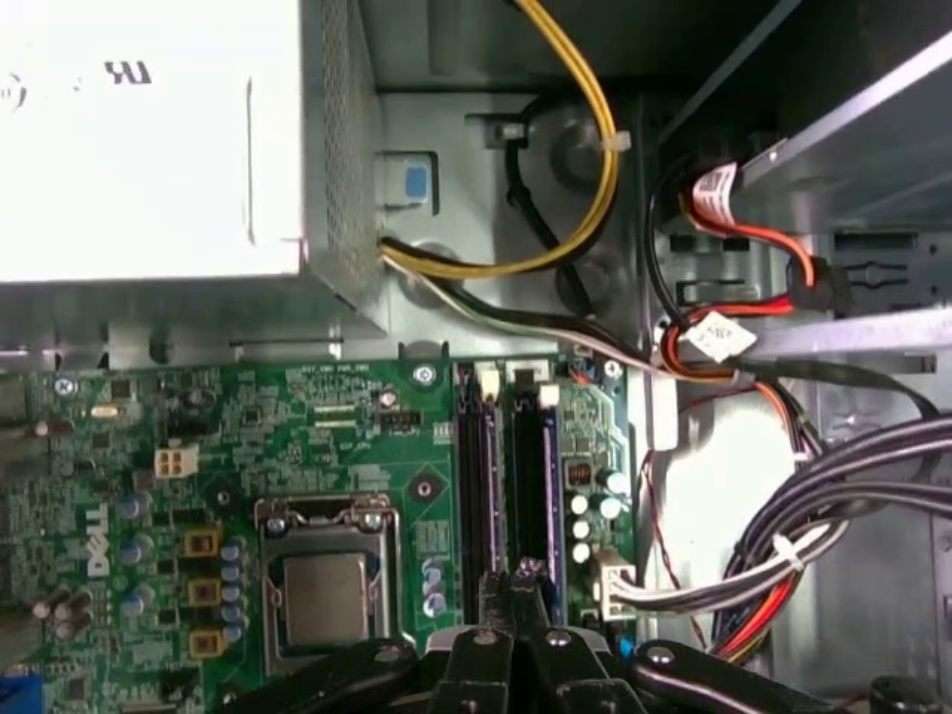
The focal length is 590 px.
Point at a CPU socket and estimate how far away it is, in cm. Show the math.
Position in the image: (332, 586)
Endpoints: (263, 587), (401, 577)
Apparent span = √((401 - 263)² + (587 - 577)²) = 138 px
Physical span ≈ 5.1 cm
Distance from the camera = focal length · physical span / apparent span = 590 · 5.1 / 138 = 21.8 cm
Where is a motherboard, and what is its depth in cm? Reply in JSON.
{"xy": [213, 527], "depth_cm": 21.6}
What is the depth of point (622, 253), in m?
0.24
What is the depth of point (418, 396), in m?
0.23
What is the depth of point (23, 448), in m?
0.21
